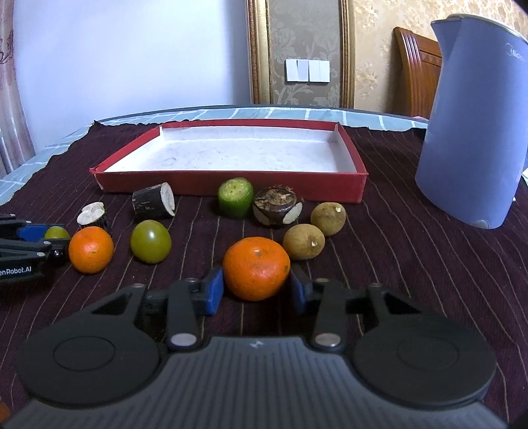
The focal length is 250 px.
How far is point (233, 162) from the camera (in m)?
0.327
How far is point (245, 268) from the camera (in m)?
0.130
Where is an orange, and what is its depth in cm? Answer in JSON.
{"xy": [255, 265], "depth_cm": 12.9}
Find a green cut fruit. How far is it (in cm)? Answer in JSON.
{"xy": [235, 192], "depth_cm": 22.1}
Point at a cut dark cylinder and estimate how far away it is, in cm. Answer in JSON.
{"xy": [152, 203], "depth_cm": 21.7}
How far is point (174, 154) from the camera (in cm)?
36.8
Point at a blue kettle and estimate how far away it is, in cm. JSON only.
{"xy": [455, 166], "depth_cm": 19.5}
